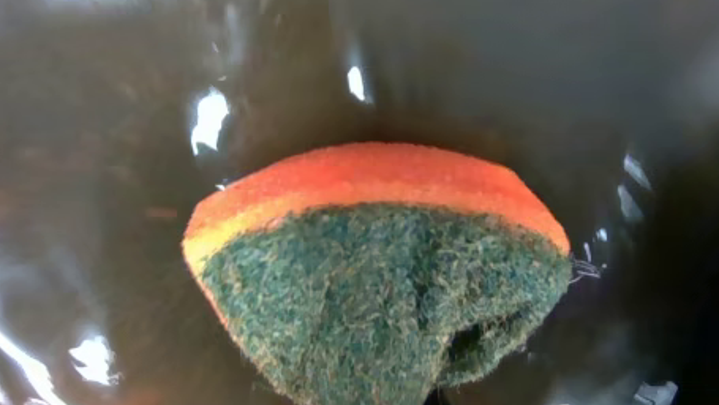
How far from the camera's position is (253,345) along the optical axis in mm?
69

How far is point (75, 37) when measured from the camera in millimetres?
85

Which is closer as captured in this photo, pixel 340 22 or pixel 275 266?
pixel 275 266

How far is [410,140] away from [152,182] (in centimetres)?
4.7

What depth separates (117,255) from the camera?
0.097m

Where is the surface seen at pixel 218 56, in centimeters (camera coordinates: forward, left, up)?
(8.8, 2.4, 2.5)

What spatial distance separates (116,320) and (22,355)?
19 millimetres

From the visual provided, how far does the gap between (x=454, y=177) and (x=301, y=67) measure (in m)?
0.036

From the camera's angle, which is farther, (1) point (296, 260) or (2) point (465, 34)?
(2) point (465, 34)

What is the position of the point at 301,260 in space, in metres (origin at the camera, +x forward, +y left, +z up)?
(0.066, 0.007, -0.007)

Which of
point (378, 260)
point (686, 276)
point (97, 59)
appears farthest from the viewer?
point (686, 276)

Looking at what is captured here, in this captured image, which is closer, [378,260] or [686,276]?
[378,260]

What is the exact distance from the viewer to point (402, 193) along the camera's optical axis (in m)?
0.067

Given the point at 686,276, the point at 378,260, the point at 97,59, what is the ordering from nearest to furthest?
the point at 378,260, the point at 97,59, the point at 686,276

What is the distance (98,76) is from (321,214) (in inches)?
1.96

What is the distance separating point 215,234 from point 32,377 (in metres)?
0.062

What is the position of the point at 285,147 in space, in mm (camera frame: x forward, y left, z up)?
(93, 13, 10)

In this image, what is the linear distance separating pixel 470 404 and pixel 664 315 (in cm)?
4.8

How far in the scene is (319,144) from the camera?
0.306 ft

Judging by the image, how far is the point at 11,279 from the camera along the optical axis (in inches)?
3.76

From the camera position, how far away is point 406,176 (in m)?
0.071

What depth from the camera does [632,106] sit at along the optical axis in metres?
0.099

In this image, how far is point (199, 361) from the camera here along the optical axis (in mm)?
105
